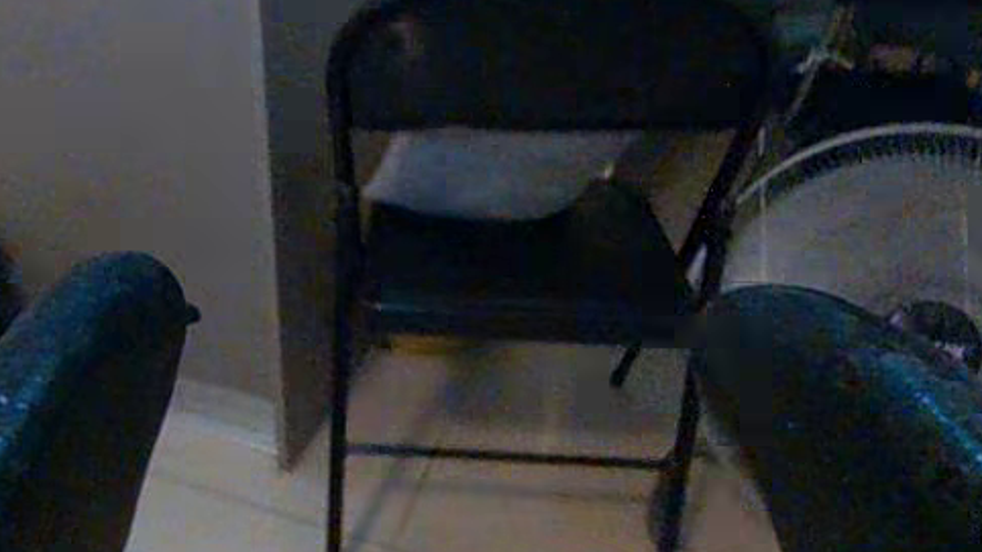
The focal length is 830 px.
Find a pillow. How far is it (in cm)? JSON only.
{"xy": [469, 174], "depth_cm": 94.6}
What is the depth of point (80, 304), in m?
0.082
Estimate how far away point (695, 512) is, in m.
1.071
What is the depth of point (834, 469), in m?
0.076
